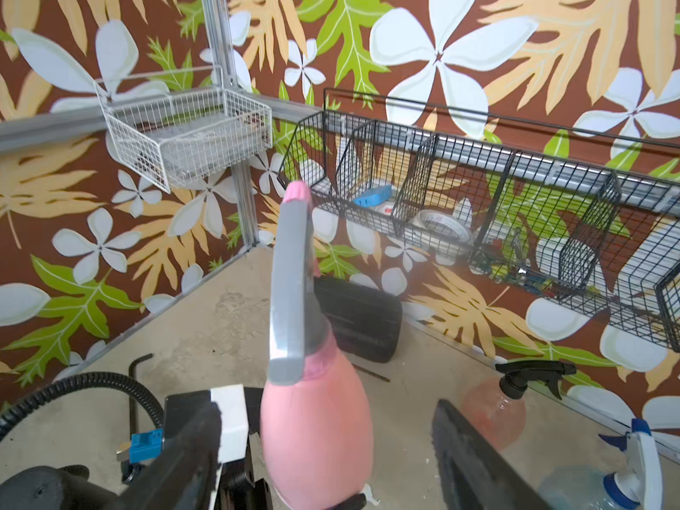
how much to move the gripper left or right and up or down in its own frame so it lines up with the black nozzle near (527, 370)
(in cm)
Right by 28.0 centimetres and down by 22.7 centimetres
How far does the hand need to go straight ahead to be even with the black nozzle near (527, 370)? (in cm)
23.1 centimetres
